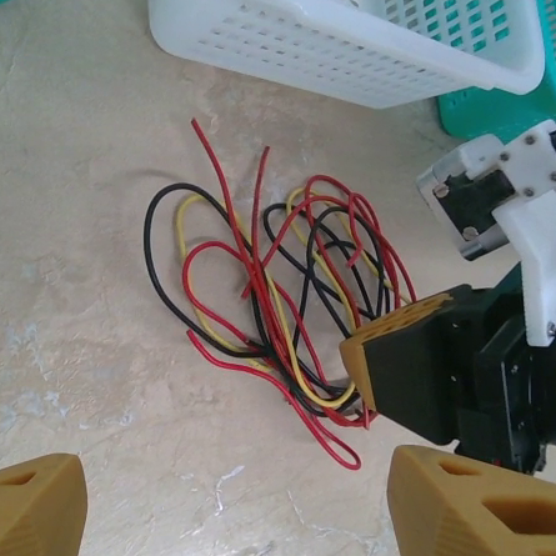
Q: So how far away from us is the white basket near (276,40) in this picture in cm? Number only.
A: 25.5
Q: In the gripper's camera frame: up or down to point at the white basket near (276,40)?
A: up
Q: Work out how far left or right the white basket near (276,40) is from the claw. Measure in cm.
A: right by 2.3
